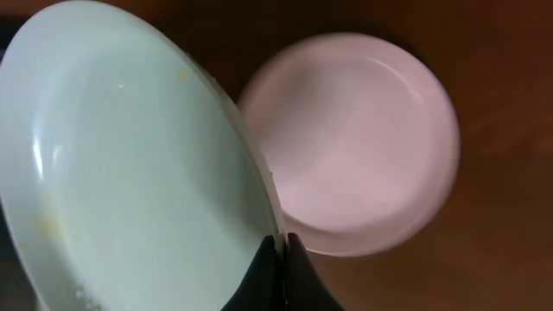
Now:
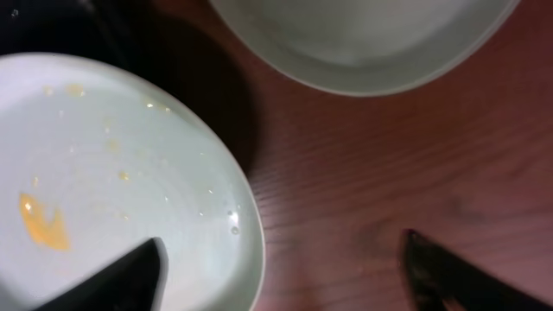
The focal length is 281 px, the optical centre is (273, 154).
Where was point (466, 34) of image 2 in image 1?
[398, 226]
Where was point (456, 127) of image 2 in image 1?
[398, 282]
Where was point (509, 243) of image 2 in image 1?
out of view
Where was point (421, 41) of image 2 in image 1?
[370, 223]
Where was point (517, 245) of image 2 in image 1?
out of view
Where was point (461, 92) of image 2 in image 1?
[402, 258]
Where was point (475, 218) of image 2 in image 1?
out of view
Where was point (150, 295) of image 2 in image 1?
on the gripper
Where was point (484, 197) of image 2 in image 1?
out of view
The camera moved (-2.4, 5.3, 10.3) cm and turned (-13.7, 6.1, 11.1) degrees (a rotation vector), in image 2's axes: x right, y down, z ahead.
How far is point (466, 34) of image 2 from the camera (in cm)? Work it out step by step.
In image 1: (398, 226)
Lens distortion: small
Without the rotation = (398, 226) rotated by (13.7, -6.1, -11.1) degrees = (366, 135)
Shift in y = 135 - 34 = 101 px
Pixels from centre = 135 - 154 = -19 px
Depth = (focal length * move down - pixels from centre * move ahead) / shift = (281 * 5.3 - (-19) * 10.3) / 101 = (1489.3 - (-195.7)) / 101 = 1685 / 101 = 16.7 cm
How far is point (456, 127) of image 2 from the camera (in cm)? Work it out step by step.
In image 1: (398, 282)
Lens distortion: small
Without the rotation = (398, 282) rotated by (13.7, -6.1, -11.1) degrees = (371, 184)
Shift in x = 371 - 456 = -85 px
Pixels from centre = 371 - 273 = 98 px
Depth = (focal length * move right - pixels from centre * move ahead) / shift = (281 * (-2.4) - 98 * 10.3) / (-85) = (-674.4 - 1009.4) / (-85) = -1683.8 / (-85) = 19.8 cm
